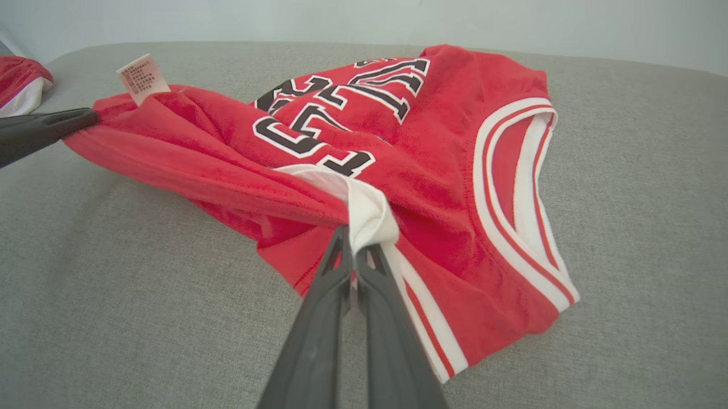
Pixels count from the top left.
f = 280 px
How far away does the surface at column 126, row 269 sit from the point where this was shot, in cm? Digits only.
18.8

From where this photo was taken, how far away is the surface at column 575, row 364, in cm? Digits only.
14.4

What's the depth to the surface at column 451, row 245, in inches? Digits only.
6.3

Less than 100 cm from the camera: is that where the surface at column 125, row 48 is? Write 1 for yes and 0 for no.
1

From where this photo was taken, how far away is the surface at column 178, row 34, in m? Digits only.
0.565

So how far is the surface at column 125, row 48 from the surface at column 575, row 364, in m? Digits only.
0.631

